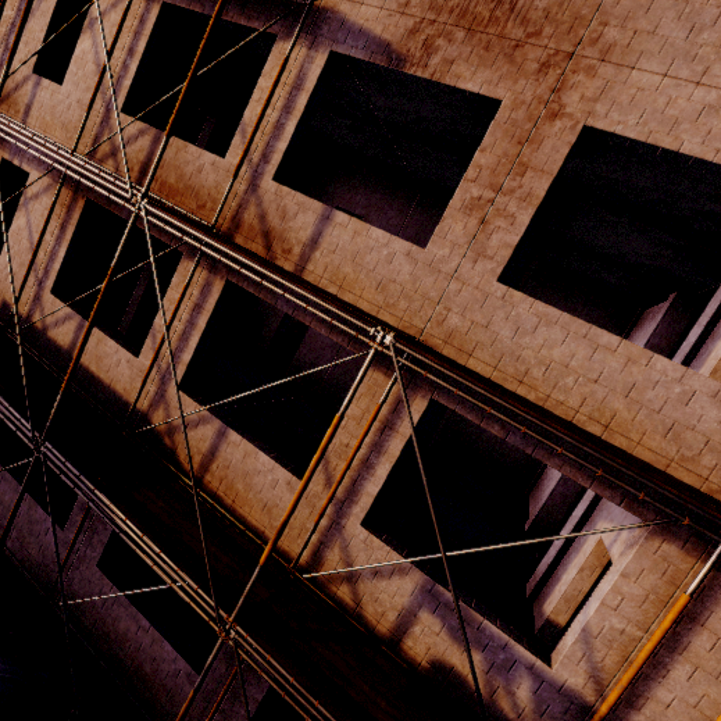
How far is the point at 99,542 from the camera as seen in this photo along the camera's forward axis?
8452 millimetres

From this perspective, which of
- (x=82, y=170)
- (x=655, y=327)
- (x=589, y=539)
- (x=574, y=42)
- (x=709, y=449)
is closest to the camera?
(x=709, y=449)

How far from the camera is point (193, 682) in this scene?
767 centimetres

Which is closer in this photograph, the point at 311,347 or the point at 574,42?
the point at 574,42

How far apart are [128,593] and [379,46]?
10.1 m

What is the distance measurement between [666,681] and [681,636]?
1.83 feet

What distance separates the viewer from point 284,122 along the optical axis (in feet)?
23.5

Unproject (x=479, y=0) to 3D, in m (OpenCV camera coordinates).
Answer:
(1.64, -5.01, 6.15)

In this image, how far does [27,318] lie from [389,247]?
8.21 metres

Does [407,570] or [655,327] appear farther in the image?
[655,327]

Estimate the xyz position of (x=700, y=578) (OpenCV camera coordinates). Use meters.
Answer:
(3.65, 2.35, 5.13)

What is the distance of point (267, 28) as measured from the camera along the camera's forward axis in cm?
709

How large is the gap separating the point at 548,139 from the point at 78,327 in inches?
353

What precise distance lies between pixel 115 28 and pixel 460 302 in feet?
29.2

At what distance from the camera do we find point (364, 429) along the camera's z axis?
6393 millimetres

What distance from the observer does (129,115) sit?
861 cm

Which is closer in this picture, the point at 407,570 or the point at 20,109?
the point at 407,570

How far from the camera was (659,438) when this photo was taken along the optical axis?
5.47 meters

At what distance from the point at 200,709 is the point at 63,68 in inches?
581

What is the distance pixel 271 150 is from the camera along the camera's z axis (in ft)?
23.7

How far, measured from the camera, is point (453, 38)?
6.26 m

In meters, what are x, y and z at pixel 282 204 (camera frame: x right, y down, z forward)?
(-1.30, -2.56, 7.16)

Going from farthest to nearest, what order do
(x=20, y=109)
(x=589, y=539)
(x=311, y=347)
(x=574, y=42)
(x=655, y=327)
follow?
(x=311, y=347), (x=655, y=327), (x=20, y=109), (x=589, y=539), (x=574, y=42)
